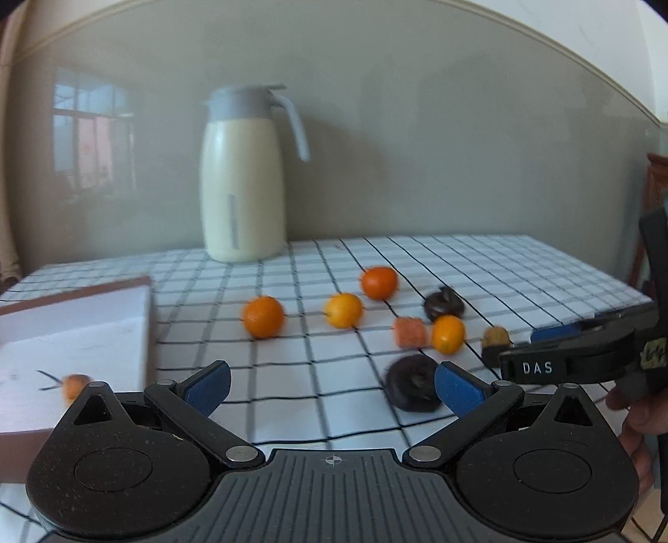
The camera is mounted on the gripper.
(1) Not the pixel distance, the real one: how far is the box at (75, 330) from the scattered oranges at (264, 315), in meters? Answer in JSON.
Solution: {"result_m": 0.229}
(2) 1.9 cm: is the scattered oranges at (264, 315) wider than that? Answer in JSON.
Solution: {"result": true}
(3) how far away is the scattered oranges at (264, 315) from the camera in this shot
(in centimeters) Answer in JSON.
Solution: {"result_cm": 26.9}
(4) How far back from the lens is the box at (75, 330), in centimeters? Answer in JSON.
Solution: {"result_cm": 25.8}
